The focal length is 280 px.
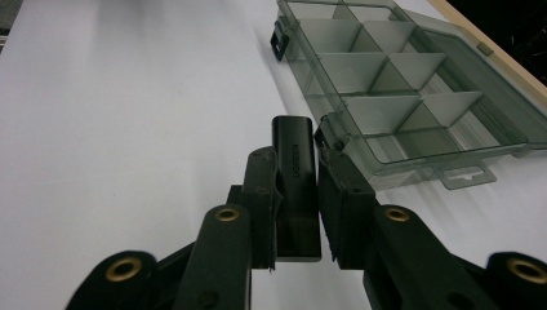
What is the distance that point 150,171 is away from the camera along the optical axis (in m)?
0.17

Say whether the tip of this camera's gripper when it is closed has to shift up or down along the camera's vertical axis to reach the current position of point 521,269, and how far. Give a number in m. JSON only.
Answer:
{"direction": "down", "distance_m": 0.017}

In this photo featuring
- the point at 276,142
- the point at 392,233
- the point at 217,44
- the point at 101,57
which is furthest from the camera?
the point at 217,44

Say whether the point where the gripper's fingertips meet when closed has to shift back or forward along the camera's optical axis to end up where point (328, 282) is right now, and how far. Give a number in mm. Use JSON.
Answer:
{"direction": "forward", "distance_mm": 43}

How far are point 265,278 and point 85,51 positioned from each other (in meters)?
0.22

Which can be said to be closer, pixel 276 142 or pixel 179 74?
pixel 276 142

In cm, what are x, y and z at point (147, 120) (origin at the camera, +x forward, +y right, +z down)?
(19.7, -8.8, -2.4)

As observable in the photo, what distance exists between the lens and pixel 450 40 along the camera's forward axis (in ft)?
1.13

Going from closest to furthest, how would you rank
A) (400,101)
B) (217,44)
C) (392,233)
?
(392,233), (400,101), (217,44)

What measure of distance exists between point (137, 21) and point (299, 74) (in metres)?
0.16

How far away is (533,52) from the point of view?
4.677 feet

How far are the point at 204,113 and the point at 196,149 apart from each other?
34mm

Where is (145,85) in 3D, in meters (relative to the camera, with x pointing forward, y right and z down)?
(0.216, -0.099, -0.053)

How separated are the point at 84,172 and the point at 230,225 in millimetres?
144

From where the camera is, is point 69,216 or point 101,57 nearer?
point 69,216

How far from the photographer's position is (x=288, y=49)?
254 millimetres

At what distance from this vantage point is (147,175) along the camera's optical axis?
0.17m

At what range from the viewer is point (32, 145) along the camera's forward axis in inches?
6.69

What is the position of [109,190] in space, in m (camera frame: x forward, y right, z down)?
(0.163, -0.096, 0.021)

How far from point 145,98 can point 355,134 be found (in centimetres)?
15.3

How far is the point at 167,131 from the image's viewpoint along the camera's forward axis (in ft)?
0.64

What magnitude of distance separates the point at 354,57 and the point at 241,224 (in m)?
0.19

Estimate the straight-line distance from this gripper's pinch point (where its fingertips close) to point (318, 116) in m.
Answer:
0.11

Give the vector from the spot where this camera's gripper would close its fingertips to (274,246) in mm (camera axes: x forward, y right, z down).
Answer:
(-35, -9, 19)

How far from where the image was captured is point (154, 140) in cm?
18.8

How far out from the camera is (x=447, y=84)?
0.25 meters
